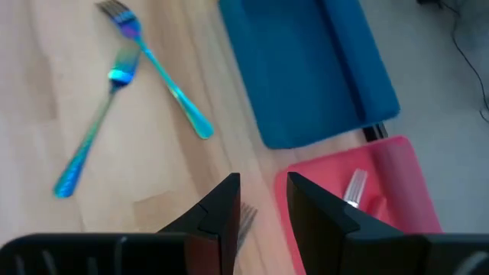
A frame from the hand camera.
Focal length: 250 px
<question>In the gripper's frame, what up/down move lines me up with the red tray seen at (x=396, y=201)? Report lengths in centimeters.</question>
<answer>15.0 cm down</answer>
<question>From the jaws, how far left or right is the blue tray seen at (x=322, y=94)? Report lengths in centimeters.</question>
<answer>10.7 cm to the right</answer>
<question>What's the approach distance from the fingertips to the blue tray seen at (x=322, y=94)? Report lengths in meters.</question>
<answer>around 0.274 m</answer>
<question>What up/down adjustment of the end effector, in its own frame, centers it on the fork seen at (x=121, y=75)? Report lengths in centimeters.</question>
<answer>2.6 cm up</answer>
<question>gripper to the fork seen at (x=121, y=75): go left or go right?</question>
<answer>left</answer>
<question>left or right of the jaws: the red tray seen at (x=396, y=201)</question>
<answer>right</answer>
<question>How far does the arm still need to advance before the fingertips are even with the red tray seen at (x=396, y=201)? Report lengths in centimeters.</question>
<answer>around 20.1 cm</answer>
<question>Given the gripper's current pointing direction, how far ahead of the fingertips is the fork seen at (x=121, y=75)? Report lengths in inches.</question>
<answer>around 7.3 in</answer>
